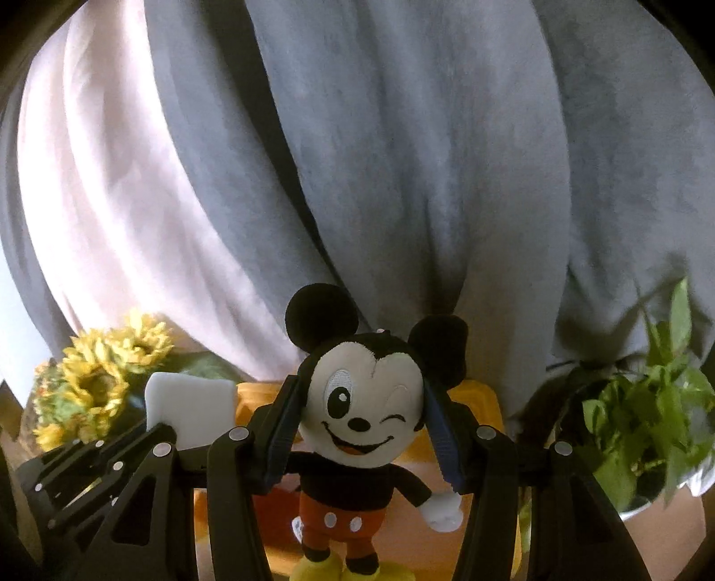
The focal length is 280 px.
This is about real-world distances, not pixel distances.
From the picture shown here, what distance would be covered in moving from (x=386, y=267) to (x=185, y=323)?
23.8cm

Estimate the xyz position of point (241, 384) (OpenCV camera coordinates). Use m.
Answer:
(-0.142, 0.093, 0.297)

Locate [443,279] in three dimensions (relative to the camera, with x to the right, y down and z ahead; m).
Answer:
(0.075, -0.024, 0.239)

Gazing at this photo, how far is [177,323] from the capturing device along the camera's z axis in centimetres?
27.7

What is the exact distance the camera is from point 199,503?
0.587 feet

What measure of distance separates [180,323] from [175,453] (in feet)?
0.872

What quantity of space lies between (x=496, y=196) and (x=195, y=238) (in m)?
0.302

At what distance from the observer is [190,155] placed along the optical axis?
0.555ft

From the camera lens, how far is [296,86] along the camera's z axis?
130 mm

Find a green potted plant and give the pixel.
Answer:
(648, 425)

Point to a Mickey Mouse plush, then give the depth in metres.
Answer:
(362, 420), 0.097 metres

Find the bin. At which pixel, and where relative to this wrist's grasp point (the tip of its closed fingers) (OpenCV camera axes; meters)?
(474,398), offset (0.106, 0.050, 0.104)

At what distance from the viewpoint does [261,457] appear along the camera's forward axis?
0.225 feet

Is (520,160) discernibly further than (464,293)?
No

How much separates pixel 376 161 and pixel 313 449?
0.570ft

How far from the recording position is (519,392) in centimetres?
23.3

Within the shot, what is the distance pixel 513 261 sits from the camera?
0.142 metres

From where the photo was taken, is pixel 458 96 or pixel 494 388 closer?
pixel 458 96

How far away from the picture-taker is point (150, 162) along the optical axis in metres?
0.209

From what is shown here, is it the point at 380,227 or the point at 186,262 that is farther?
the point at 186,262
